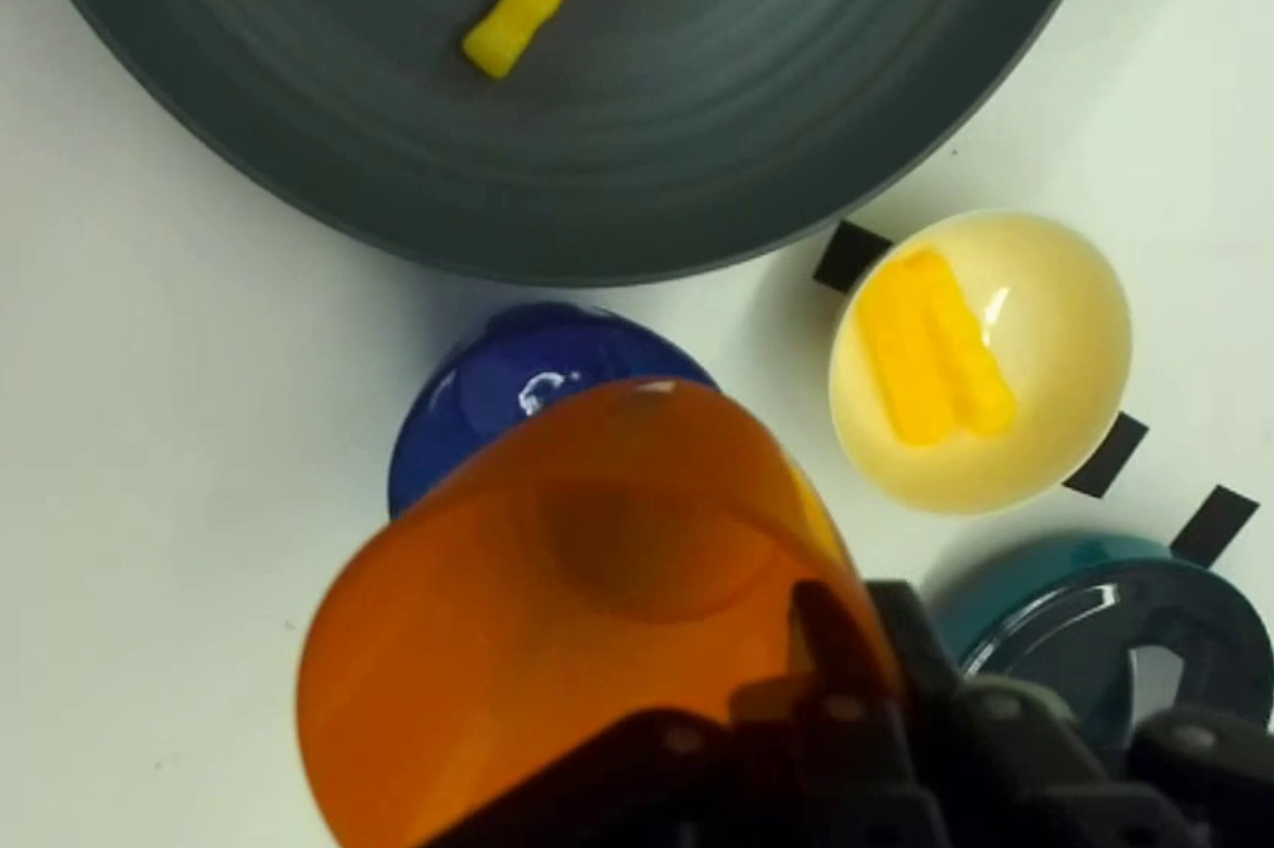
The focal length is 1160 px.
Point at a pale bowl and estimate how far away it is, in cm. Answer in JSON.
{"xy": [1064, 339], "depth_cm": 31.8}
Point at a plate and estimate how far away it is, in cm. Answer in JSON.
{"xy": [597, 198], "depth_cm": 28.9}
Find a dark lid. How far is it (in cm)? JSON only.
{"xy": [1078, 632], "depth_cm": 34.8}
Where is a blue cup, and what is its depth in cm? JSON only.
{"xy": [504, 386], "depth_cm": 24.0}
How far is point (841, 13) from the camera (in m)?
0.287
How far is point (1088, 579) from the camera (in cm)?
34.6
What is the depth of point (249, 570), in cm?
32.7
